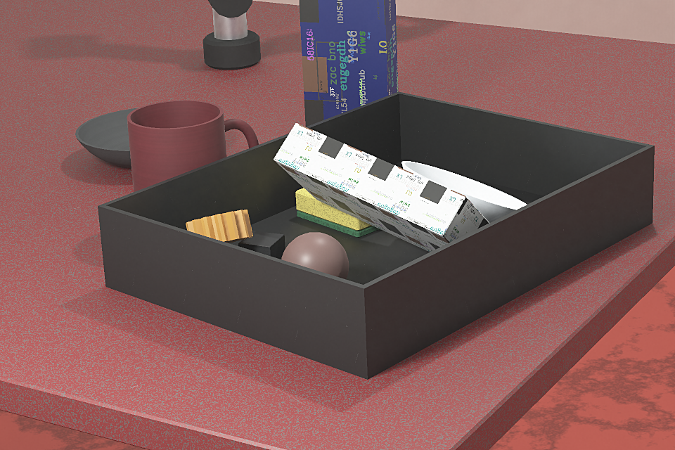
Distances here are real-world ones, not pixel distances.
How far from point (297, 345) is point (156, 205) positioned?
0.777 ft

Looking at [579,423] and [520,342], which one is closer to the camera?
[520,342]

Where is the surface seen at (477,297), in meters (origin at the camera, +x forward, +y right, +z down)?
(1.376, 0.113, 0.058)

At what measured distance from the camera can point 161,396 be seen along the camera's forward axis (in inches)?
50.35

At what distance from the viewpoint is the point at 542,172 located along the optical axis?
1.626 metres

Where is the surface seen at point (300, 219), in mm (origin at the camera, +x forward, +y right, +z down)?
(1604, -35, -6)

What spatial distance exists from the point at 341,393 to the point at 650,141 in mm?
639

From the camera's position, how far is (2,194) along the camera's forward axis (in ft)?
5.618

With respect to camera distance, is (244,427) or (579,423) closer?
(244,427)

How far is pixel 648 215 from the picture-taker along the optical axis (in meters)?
1.555

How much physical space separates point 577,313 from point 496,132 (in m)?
0.313

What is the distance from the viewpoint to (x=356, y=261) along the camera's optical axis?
1.500m

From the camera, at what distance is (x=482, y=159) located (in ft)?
5.485

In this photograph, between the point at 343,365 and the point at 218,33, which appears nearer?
the point at 343,365

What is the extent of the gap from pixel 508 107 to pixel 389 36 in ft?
0.748

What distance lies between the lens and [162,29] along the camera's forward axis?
2.302m

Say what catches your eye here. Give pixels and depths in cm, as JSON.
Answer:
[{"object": "gear", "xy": [223, 226], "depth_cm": 143.8}]

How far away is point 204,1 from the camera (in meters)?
2.442
